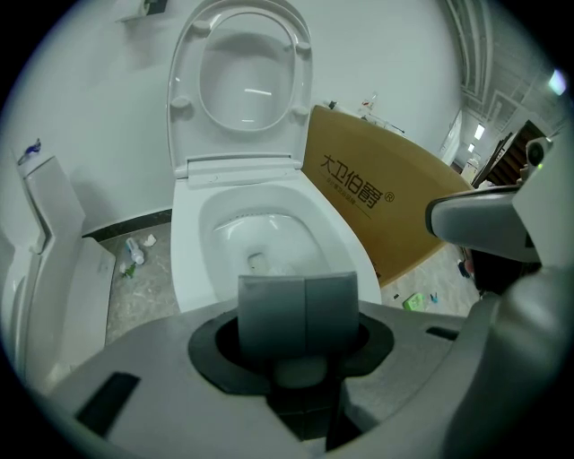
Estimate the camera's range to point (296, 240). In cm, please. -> 43.2 centimetres.
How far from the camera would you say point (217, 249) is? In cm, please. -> It's about 34.3 centimetres away.
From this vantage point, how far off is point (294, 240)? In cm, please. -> Looks like 43.6 centimetres.
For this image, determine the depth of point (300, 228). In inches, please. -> About 16.5 inches from the camera.
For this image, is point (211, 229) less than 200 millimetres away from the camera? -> Nope.
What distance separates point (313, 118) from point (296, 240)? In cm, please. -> Around 65.2 centimetres.
